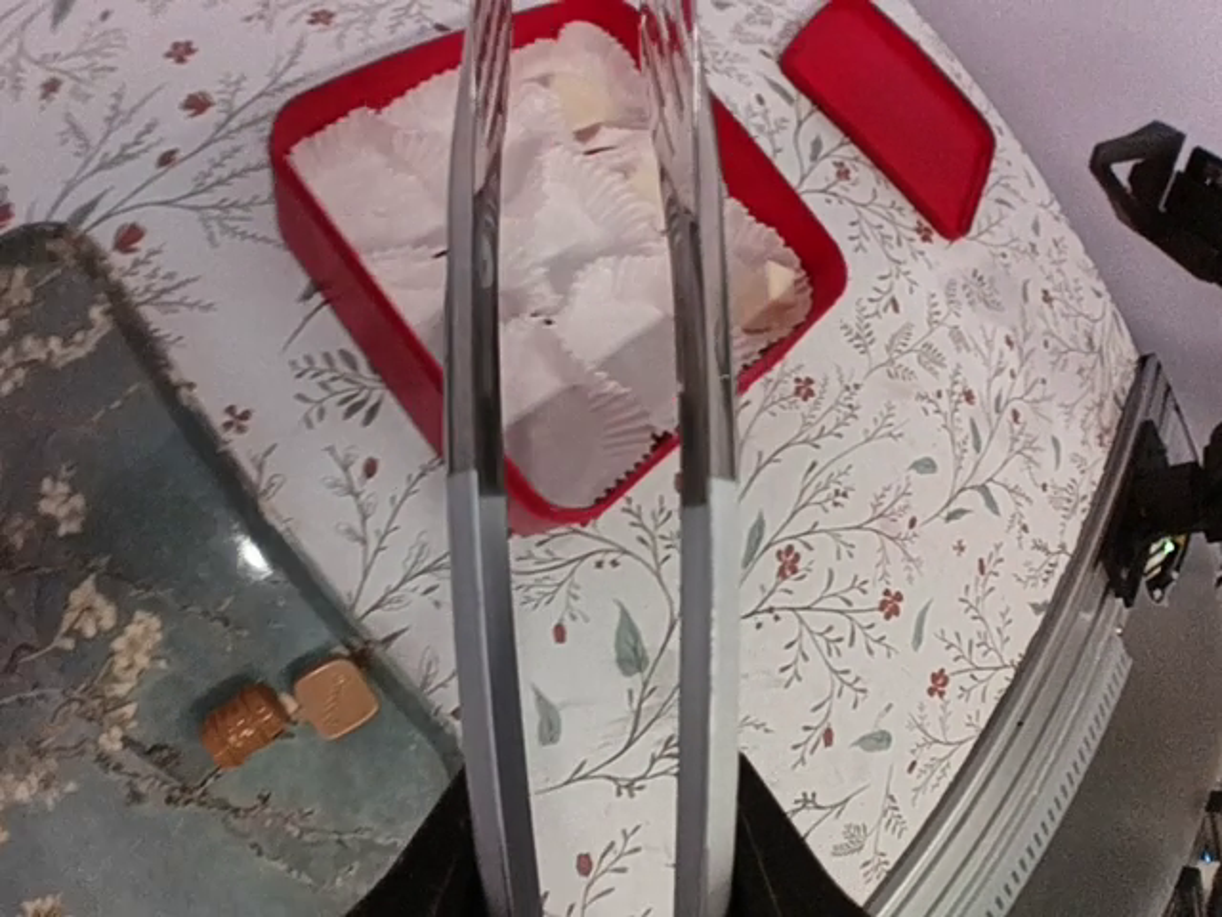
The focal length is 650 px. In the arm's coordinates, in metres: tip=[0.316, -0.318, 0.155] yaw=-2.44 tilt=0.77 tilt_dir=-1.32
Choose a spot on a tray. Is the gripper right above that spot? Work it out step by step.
Tray: at (409, 371)
Going straight down, the gripper lands at: (451, 673)
Offset right in the image ≈ -0.025 m
Offset up in the image ≈ 0.101 m
Image right, in the arm's axes = (cos(yaw), sin(yaw)) = (cos(-2.44), sin(-2.44)) = (-0.764, -0.645)
Image up, in the arm's axes = (-sin(yaw), cos(yaw)) = (0.645, -0.764)
Move = offset right × image right + offset up × image up = -0.025 × (-0.764, -0.645) + 0.101 × (0.645, -0.764) = (0.084, -0.061) m
Target = tip + move = (0.316, -0.318) + (0.084, -0.061) = (0.400, -0.379) m
Distance to move = √(0.084² + (-0.061)²) = 0.104 m
Lined up (within 0.02 m)? 0.104 ≥ 0.02, so no
